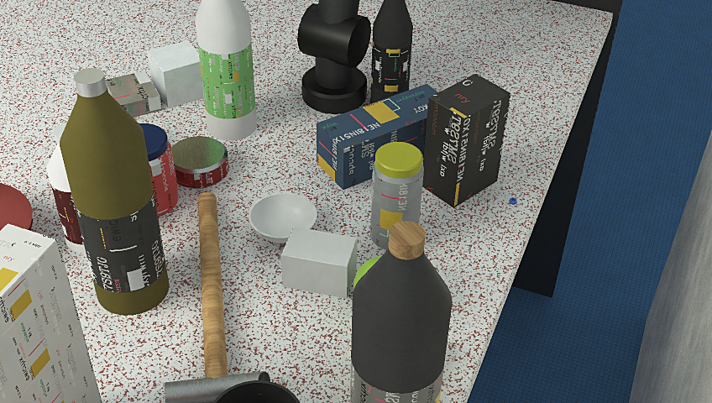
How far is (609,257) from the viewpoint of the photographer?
7.449 feet

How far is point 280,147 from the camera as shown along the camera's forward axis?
4.368 ft

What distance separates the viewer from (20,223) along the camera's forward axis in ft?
3.822

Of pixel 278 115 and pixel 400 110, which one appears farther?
pixel 278 115

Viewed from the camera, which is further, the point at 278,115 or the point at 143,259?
the point at 278,115

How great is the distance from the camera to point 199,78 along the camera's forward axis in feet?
4.586

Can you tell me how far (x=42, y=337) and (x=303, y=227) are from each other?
45.3cm

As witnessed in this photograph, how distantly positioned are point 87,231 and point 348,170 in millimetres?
387

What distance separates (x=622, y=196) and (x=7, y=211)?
5.726 ft

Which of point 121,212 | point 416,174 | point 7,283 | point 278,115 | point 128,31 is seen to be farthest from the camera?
point 128,31

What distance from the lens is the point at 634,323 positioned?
210.2 centimetres

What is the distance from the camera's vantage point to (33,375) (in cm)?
80.0

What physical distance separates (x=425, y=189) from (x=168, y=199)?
1.168 ft

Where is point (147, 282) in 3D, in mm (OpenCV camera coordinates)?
(-246, 95, 1053)

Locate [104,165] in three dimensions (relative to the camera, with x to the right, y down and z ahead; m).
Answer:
(-0.261, -0.037, 0.926)

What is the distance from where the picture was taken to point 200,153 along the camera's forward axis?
1.260m

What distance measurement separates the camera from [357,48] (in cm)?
134.6

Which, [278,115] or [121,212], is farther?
[278,115]

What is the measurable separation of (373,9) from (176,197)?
62.4 centimetres

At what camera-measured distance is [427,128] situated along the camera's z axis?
1.200 meters

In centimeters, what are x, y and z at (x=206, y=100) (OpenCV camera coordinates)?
(-21.9, -14.8, 131.1)

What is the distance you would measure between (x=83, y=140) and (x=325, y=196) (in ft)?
1.347

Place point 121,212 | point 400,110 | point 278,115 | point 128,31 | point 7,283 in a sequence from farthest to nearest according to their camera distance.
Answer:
point 128,31
point 278,115
point 400,110
point 121,212
point 7,283
